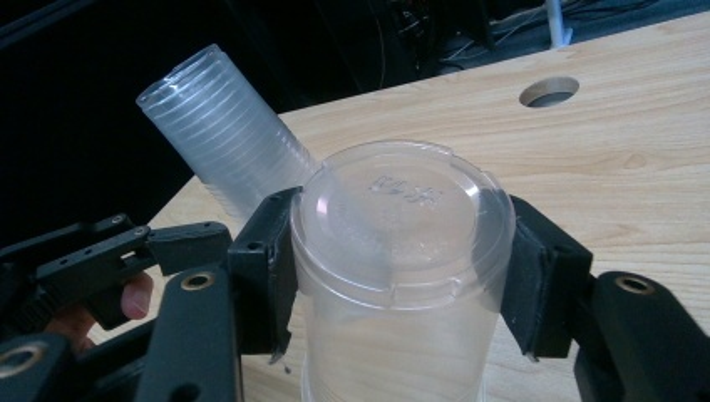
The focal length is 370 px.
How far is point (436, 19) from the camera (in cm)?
182.7
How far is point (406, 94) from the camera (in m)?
0.478
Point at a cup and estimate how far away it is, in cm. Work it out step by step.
Position in the image: (402, 216)
Edges: (297, 272), (504, 272)
Size in the image = 504 - 297 = 207 px
Physical size ≈ 4.5 cm
Distance from the camera = focal length * physical size / size in the image = 370 * 4.5 / 207 = 8.0 cm
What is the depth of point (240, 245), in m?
0.072
